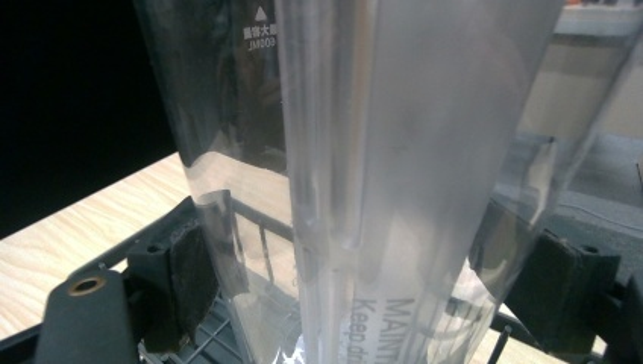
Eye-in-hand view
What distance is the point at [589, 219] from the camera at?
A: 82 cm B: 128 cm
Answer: B
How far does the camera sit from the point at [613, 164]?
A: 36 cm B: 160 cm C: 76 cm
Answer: B
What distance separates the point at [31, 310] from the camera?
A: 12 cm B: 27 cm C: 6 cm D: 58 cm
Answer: B
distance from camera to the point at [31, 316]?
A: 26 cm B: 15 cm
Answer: A
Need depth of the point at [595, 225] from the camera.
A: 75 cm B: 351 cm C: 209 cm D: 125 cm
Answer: D
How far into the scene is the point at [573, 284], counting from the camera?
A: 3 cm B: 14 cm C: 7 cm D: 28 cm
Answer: C
